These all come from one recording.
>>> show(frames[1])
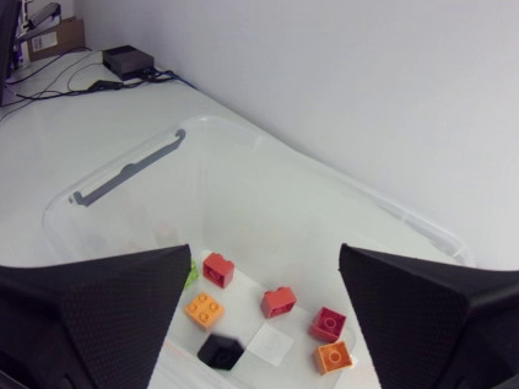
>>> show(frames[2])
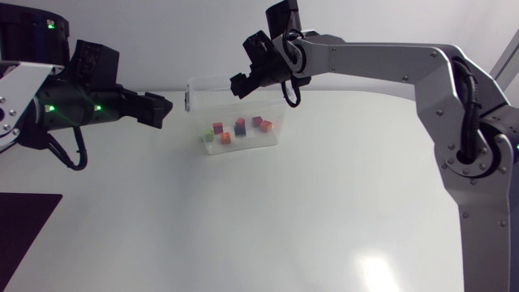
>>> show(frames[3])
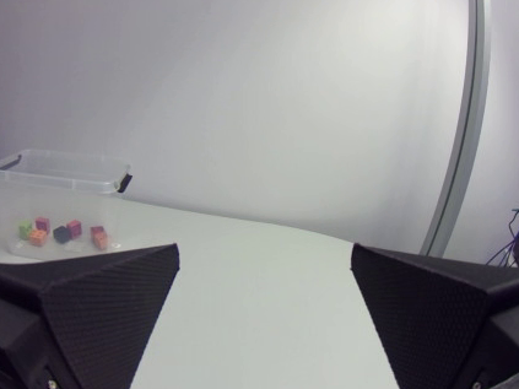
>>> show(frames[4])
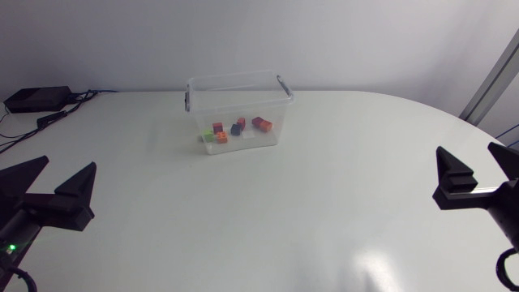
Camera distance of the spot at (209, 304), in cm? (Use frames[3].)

About 44.0 centimeters

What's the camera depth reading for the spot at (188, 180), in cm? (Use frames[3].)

About 79.3 centimeters

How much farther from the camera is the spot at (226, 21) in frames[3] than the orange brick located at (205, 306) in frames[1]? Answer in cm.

37.8 centimeters

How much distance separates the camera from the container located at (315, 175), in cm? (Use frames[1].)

About 22.6 centimeters

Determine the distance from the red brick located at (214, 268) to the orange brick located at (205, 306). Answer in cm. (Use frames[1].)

About 4.5 centimeters

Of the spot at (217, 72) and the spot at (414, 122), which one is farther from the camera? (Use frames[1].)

The spot at (217, 72)

